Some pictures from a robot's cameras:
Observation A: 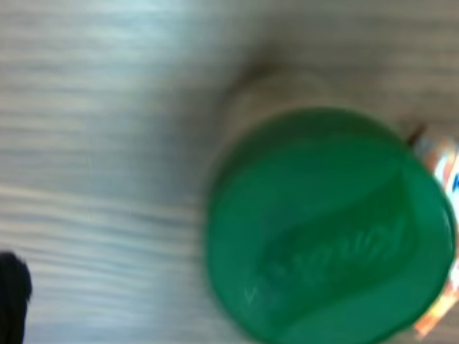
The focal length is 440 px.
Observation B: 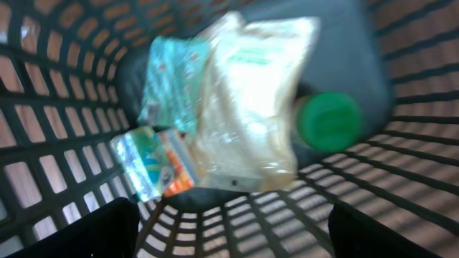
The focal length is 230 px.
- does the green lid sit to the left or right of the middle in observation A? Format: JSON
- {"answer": "right"}
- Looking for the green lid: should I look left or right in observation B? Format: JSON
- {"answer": "right"}
